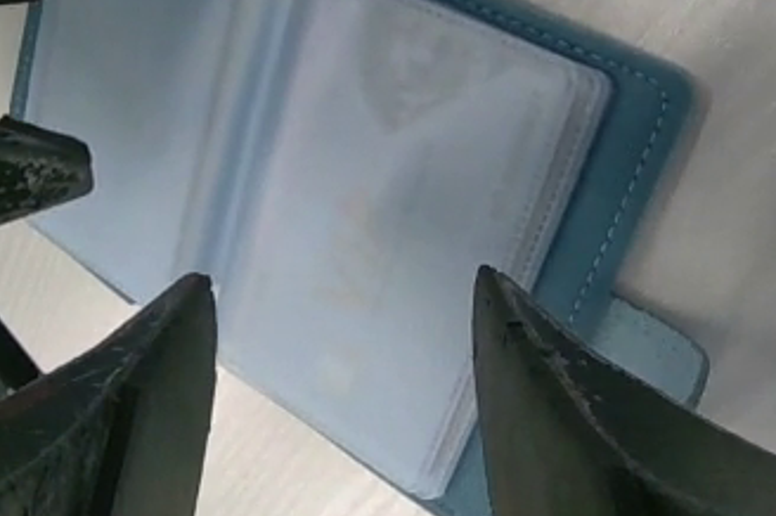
Operator: what sideways move puts the gripper in line with the card holder seen at <330, 124>? Roughly is fine.
Robot: 4 millimeters to the left
Operator: How far does the arm still need to advance before the fingertips are even with the card holder seen at <330, 124>?
A: 25 millimeters B: 43 millimeters
Robot: B
